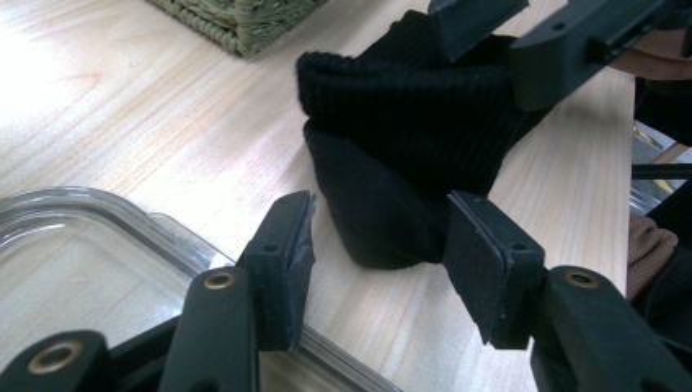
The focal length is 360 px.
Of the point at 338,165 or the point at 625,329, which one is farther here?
the point at 338,165

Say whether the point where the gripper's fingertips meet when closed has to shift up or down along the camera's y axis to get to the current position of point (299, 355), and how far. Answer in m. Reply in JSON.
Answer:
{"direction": "down", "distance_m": 0.041}

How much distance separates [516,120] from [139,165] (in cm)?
12.7

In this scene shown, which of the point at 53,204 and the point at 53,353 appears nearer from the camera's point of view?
the point at 53,353

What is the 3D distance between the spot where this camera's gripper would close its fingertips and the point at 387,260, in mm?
22

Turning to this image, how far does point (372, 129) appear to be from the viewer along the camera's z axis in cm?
10.6

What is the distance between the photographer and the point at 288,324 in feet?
0.226

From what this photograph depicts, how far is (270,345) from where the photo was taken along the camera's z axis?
70 mm

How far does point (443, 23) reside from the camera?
0.361ft

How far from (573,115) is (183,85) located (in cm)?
21.7

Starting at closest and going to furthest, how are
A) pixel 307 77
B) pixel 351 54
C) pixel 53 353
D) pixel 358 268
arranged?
pixel 53 353 → pixel 307 77 → pixel 358 268 → pixel 351 54

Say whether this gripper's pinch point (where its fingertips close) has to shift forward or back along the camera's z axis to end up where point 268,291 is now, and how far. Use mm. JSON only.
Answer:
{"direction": "back", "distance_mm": 46}

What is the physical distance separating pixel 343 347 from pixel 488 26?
0.388 feet

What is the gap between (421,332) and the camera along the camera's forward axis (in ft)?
0.406

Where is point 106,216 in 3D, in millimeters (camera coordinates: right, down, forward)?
(-77, 6, 113)

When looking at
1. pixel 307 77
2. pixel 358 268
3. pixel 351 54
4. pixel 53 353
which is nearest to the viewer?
pixel 53 353

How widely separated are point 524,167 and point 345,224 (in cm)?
12.0

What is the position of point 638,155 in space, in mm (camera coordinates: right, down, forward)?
(1108, -152, 1331)

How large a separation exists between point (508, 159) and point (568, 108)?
0.247 feet

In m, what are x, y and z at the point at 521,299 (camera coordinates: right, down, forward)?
(0.033, 0.019, 0.066)

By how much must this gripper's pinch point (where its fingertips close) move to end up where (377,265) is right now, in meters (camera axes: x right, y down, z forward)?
(0.002, 0.018, 0.016)

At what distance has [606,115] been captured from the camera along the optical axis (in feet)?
0.734

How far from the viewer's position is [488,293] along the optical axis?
0.071 metres

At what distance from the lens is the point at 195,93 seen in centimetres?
14.8

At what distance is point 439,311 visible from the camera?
0.130 metres

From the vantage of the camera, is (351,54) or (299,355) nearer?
(299,355)

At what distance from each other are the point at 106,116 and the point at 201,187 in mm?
46
